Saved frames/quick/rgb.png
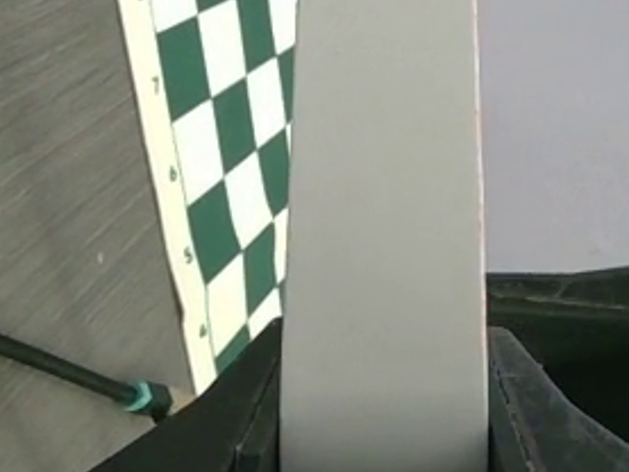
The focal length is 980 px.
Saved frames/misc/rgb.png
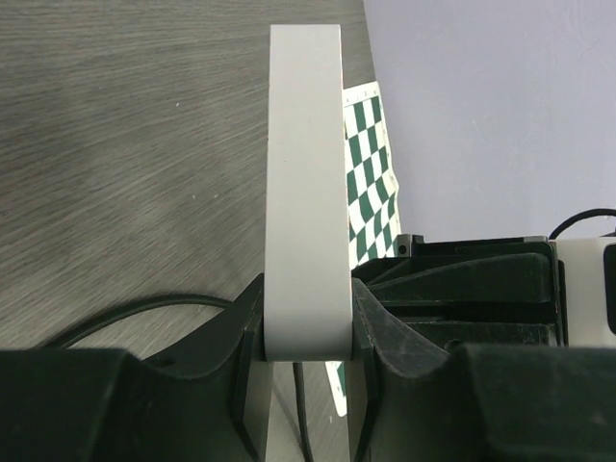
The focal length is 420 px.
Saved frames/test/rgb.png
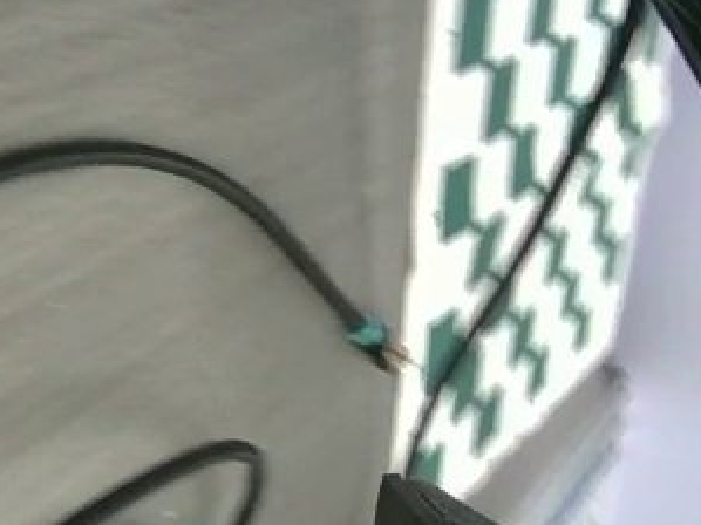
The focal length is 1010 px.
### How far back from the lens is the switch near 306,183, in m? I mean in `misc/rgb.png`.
approx. 0.119 meters

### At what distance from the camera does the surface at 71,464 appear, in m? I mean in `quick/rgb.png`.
approx. 0.358 meters

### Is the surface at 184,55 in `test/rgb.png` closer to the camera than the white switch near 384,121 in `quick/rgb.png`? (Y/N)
N

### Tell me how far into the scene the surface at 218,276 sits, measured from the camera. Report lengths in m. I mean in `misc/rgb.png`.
approx. 0.295 meters

